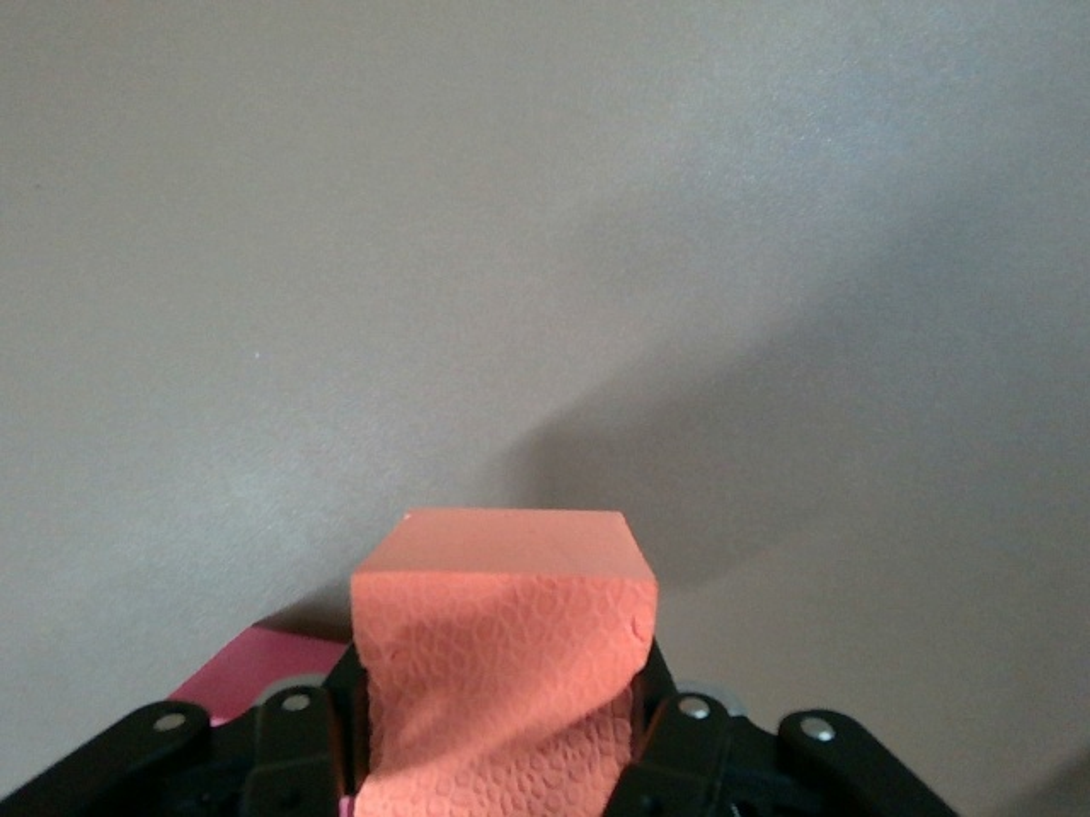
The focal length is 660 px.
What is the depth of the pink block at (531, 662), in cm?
12.9
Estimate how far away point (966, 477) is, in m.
0.24
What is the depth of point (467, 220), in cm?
23.2
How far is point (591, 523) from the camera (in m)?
0.17
